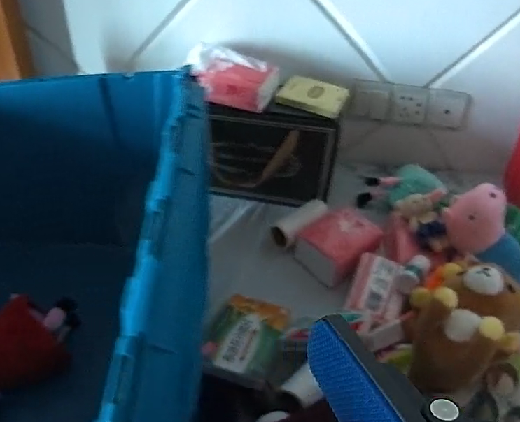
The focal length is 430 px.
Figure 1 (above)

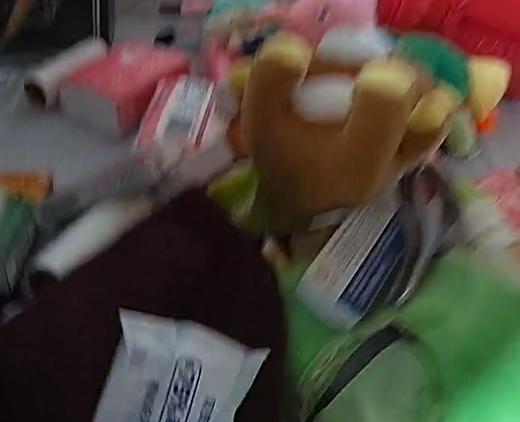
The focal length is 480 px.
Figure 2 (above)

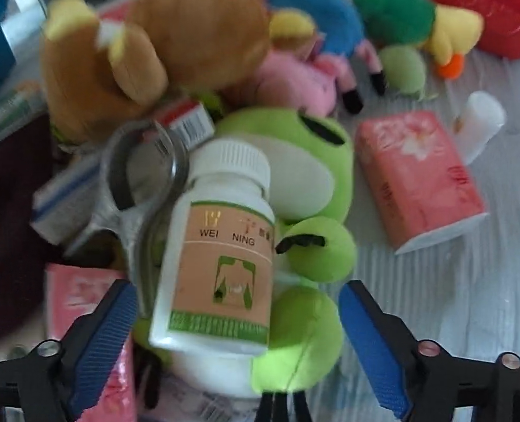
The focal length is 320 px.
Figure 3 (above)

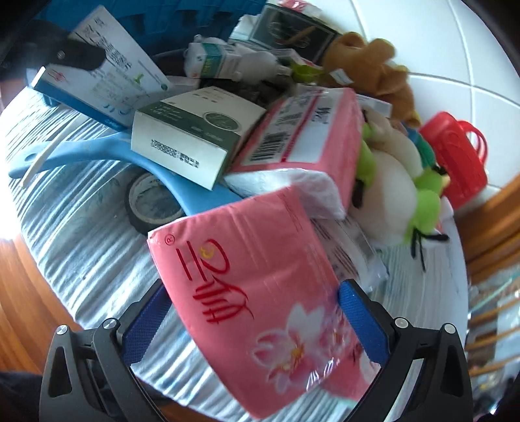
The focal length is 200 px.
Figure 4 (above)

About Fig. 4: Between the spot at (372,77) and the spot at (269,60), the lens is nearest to the spot at (372,77).
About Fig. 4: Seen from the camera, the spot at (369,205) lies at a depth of 16 centimeters.
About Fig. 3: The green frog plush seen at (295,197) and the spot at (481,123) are 21 centimeters apart.
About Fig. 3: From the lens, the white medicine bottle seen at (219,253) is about 13 centimeters away.
